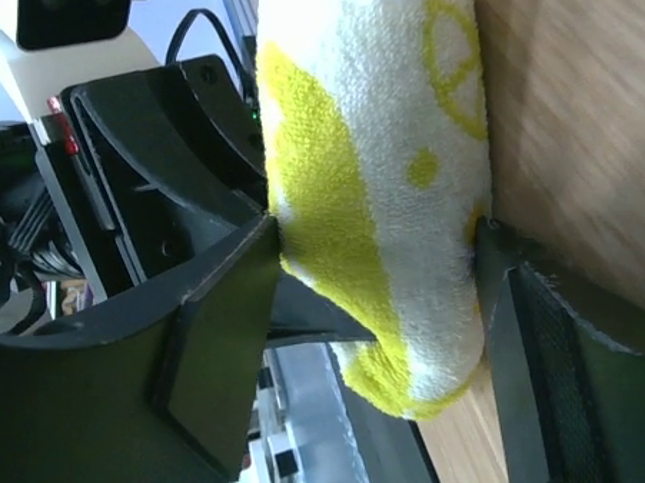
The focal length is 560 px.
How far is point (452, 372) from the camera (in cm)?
15.3
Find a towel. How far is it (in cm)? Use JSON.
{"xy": [371, 80], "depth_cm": 12.3}
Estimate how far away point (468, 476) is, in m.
0.197
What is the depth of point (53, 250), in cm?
23.4
